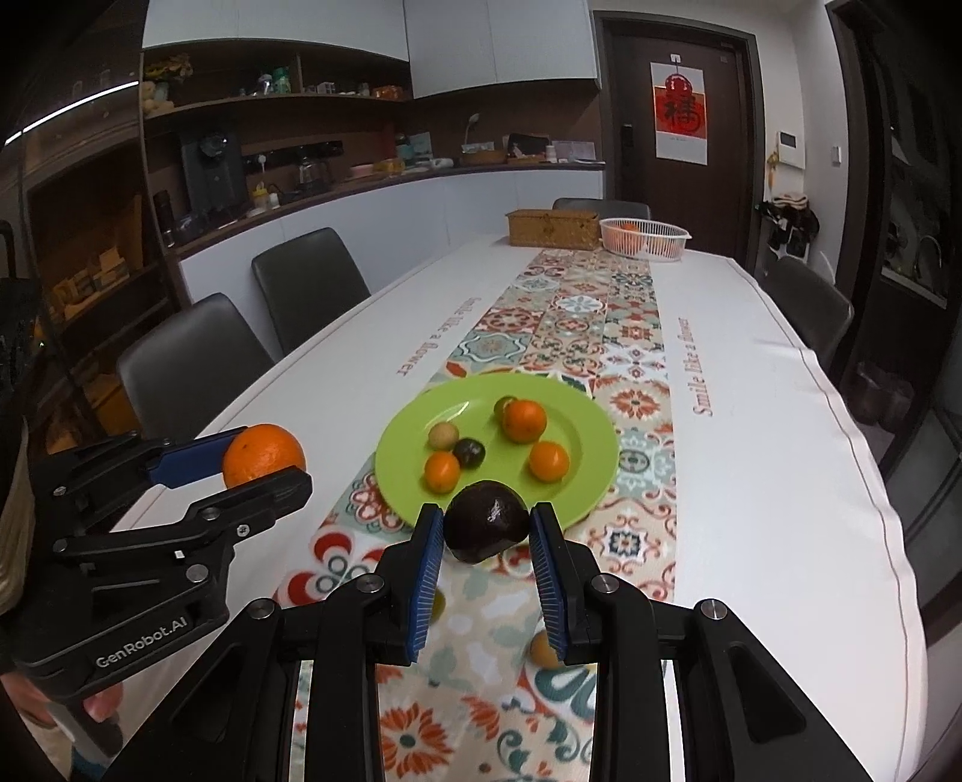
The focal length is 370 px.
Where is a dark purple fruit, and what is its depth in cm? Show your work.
Position in the image: (486, 520)
Edges: (467, 486), (498, 552)
Apparent span = sqrt((498 - 467)**2 + (552 - 486)**2) = 73 px
Real span ~ 2.4 cm
Distance from the camera = focal length * real span / apparent span = 370 * 2.4 / 73 = 12.2 cm
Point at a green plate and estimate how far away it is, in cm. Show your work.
Position in the image: (579, 424)
Edges: (378, 445), (619, 452)
Apparent span = sqrt((619 - 378)**2 + (452 - 445)**2) = 241 px
Real span ~ 21.9 cm
Distance from the camera = focal length * real span / apparent span = 370 * 21.9 / 241 = 33.6 cm
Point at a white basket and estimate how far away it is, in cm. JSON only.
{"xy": [643, 240], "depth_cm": 80.9}
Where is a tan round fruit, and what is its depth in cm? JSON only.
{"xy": [542, 655], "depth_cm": 18.2}
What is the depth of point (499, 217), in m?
1.840
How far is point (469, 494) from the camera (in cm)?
12.0
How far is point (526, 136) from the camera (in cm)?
168.5
